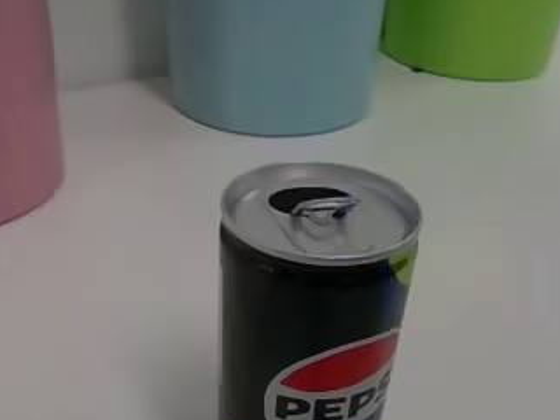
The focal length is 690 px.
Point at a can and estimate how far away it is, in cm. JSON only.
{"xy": [317, 347], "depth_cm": 17.3}
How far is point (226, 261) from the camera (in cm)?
17.7
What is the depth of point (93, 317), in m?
0.31
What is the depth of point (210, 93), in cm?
47.4
